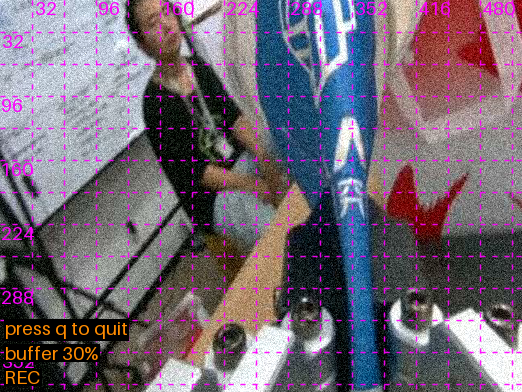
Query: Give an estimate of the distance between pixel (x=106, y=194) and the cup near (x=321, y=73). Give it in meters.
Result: 2.64 metres
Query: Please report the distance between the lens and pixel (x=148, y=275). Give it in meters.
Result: 2.73 metres
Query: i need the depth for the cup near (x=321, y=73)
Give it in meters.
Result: 0.12 metres
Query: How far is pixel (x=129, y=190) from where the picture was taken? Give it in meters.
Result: 2.69 metres
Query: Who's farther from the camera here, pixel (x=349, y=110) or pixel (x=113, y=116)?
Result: pixel (x=113, y=116)
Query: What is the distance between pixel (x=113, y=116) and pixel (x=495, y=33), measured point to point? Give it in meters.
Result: 2.42 metres
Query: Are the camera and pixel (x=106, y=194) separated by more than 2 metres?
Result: yes
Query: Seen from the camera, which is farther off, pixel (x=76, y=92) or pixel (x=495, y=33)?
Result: pixel (x=76, y=92)
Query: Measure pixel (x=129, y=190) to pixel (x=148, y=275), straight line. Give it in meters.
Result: 0.44 metres
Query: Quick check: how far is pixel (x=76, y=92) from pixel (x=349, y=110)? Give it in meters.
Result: 2.48 metres
